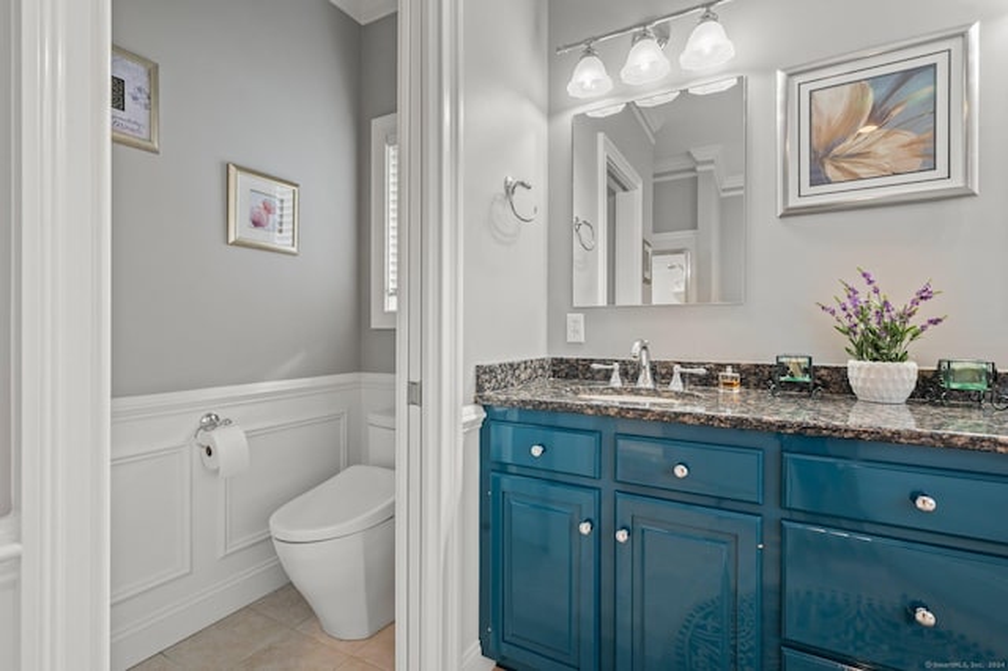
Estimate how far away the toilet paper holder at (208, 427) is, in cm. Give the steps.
Opposite edges: (229, 418), (206, 455)
Physical size ≈ 16.8 cm
Apparent size = sqrt((229 - 206)^2 + (455 - 418)^2) = 44 px
Focal length ≈ 510 px
Distance from the camera = focal length * physical size / apparent size = 510 * 16.8 / 44 = 194.7 cm
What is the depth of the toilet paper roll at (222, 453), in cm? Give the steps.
Opposite edges: (195, 441), (248, 441)
Physical size ≈ 19.5 cm
Apparent size = 248 - 195 = 53 px
Distance from the camera = focal length * physical size / apparent size = 510 * 19.5 / 53 = 187.6 cm
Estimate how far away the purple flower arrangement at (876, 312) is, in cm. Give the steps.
Opposite edges: (828, 315), (944, 316)
Physical size ≈ 34.3 cm
Apparent size = sqrt((944 - 828)^2 + (316 - 315)^2) = 116 px
Distance from the camera = focal length * physical size / apparent size = 510 * 34.3 / 116 = 150.8 cm
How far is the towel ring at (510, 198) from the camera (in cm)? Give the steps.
Opposite edges: (515, 178), (526, 223)
Physical size ≈ 16.7 cm
Apparent size = sqrt((526 - 515)^2 + (223 - 178)^2) = 46 px
Distance from the camera = focal length * physical size / apparent size = 510 * 16.7 / 46 = 185.2 cm
